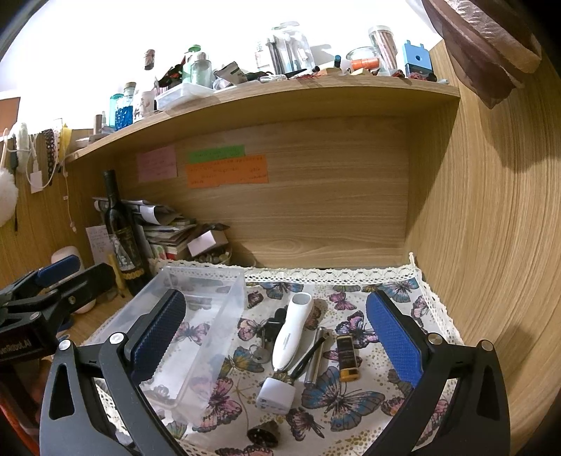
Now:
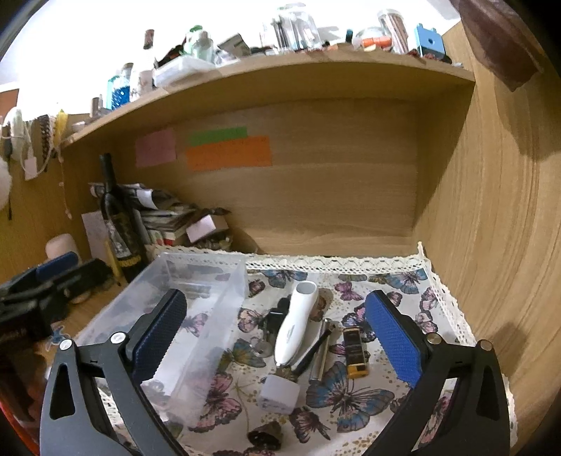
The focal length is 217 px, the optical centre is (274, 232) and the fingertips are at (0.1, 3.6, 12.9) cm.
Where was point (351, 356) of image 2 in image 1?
[344, 361]
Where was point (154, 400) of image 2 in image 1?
[159, 403]
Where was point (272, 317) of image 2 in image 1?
[269, 327]
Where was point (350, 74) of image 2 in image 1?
[339, 97]
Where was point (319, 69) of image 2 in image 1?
[310, 93]
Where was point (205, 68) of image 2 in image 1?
[204, 93]
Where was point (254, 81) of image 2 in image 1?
[250, 105]
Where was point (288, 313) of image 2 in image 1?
[284, 322]
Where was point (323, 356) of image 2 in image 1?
[317, 362]
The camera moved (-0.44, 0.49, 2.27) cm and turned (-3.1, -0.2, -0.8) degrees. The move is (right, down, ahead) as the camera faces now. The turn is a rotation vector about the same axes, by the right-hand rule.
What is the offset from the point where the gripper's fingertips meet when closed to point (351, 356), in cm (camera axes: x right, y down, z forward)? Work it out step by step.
Same point in image 1: (344, 361)
Lens distortion: too large to triangulate
Depth by eye: about 21.6 cm
Right of the camera: about 9.2 cm
Down from the camera: about 14.7 cm
Offset = (right, down, depth) - fingertips = (9.2, 14.7, 21.6) - (0.1, 3.6, 12.9) = (9.1, 11.1, 8.7) cm
Between the fingers? no
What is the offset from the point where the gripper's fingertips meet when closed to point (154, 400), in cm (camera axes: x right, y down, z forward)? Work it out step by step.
Same point in image 1: (159, 403)
Lens distortion: too large to triangulate
Depth by eye: about 16.3 cm
Right of the camera: about -13.9 cm
Down from the camera: about 19.2 cm
Offset = (right, down, depth) - fingertips = (-13.9, 19.2, 16.3) - (0.1, 3.6, 12.9) = (-14.0, 15.6, 3.4) cm
Between the fingers? no
